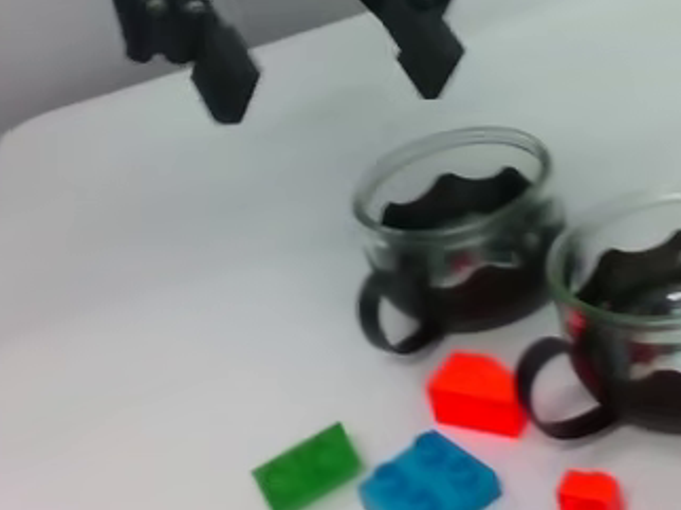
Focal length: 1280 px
I'd like to know the width of the orange-red block near <470, 392>. Give it in cm. Answer in JSON.
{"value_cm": 2.3}
The cup near <673, 286> and the orange-red block near <470, 392>: distance? Give it in cm. Answer in JSON.
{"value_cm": 7.7}
